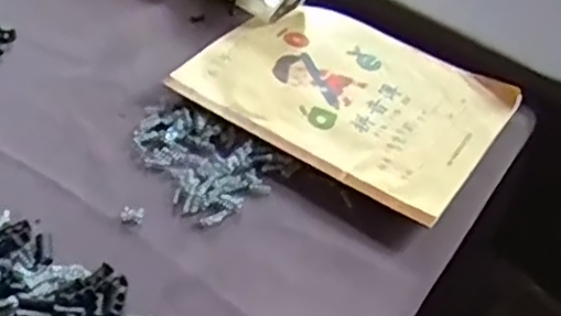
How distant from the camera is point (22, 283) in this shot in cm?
40.8

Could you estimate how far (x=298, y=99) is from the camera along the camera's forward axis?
0.515 metres

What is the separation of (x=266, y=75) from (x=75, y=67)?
0.137 m

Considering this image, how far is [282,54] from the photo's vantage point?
540mm

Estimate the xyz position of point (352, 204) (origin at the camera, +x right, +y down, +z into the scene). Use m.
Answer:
(0.045, 0.029, 0.462)

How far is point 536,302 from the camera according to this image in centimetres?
77.3

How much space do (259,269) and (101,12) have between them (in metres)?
0.258

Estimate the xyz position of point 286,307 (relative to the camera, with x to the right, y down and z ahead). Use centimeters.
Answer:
(0.3, 8.5, 41.4)

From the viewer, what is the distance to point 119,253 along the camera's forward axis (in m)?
0.429

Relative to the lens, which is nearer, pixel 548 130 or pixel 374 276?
pixel 374 276

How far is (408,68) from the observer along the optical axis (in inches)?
21.33

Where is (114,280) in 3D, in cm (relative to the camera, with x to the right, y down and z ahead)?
(-9.3, 6.8, 41.3)

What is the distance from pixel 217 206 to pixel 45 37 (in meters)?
0.202

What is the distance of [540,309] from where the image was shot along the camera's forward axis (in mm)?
776

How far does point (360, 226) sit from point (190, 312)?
11.9cm

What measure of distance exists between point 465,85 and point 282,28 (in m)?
0.143

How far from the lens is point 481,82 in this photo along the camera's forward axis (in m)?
0.532

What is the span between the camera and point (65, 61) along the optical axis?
539mm

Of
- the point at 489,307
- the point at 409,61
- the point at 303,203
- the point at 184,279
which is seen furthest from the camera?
the point at 489,307

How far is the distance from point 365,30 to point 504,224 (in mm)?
231

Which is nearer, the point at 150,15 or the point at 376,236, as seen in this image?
the point at 376,236

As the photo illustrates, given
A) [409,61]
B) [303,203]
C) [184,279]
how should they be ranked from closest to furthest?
[184,279] → [303,203] → [409,61]
